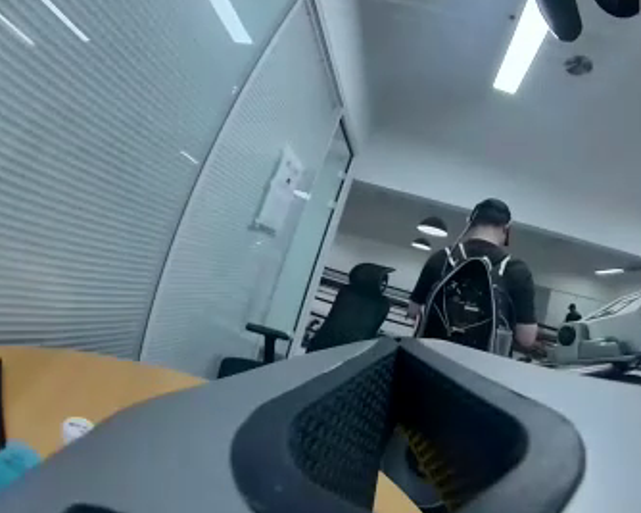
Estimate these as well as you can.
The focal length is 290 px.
1. Along the viewing direction, how far away is the point at (x=166, y=352) (metres)?
1.19 m
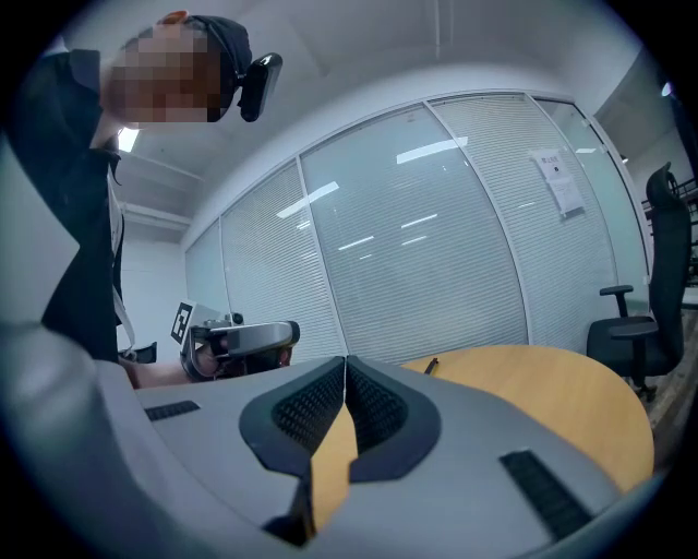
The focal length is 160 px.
2. Along the viewing direction, how far away is the point at (x=230, y=230) (metres)?
1.47 m
